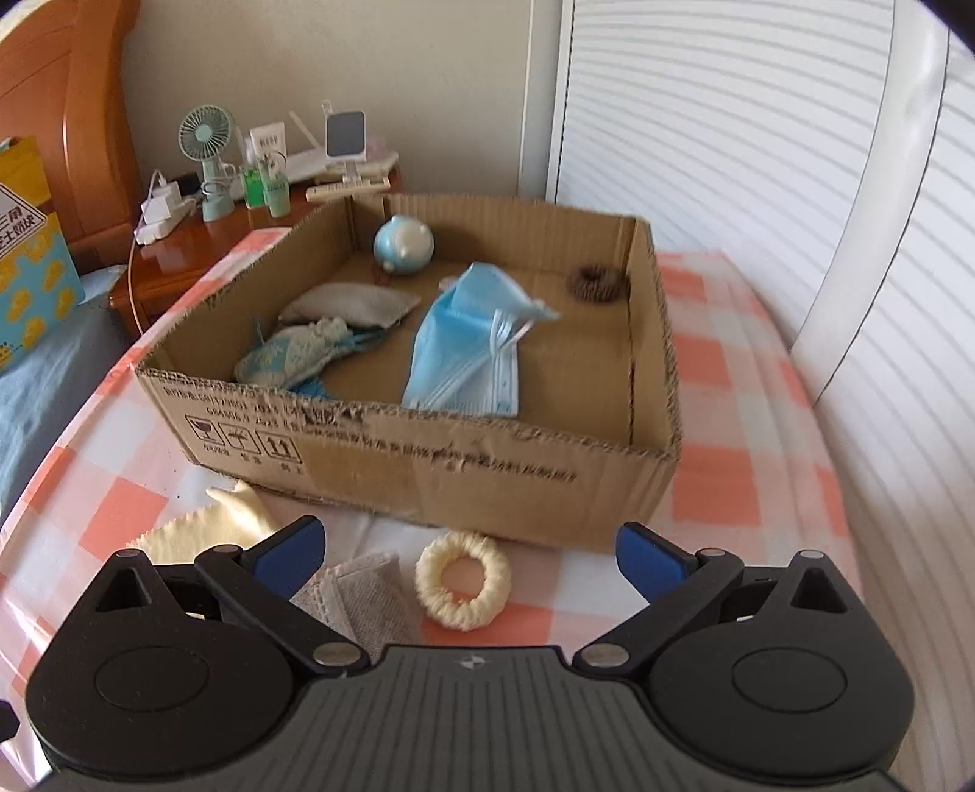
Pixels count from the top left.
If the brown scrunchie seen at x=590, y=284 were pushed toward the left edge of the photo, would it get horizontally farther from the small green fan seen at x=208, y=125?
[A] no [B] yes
A
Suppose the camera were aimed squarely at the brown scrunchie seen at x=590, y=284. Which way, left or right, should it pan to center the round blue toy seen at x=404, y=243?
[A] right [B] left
B
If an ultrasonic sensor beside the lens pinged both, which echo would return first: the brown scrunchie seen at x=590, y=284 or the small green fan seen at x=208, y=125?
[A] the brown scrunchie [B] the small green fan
A
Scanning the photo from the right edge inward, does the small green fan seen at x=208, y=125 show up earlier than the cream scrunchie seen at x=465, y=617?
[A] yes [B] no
B
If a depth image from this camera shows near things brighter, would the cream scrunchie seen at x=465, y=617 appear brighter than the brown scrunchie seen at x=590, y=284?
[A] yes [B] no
A
